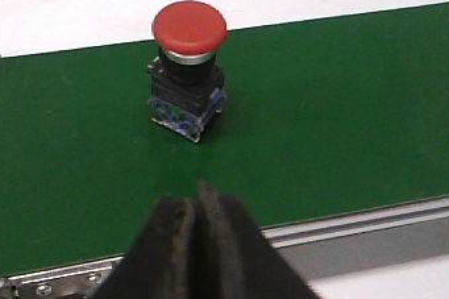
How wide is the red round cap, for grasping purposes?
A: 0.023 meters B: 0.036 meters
B
